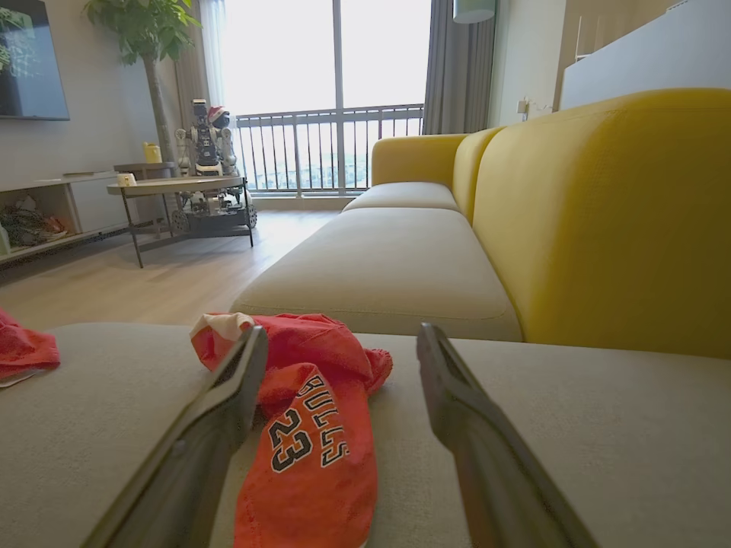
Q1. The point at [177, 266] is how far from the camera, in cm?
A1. Approximately 201.5 centimetres

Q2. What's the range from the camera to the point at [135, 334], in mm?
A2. Approximately 499 millimetres

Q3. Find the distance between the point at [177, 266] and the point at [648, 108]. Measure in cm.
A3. Approximately 207.9 centimetres

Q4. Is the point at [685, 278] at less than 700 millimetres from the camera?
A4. Yes

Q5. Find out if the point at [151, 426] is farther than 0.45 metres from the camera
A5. No

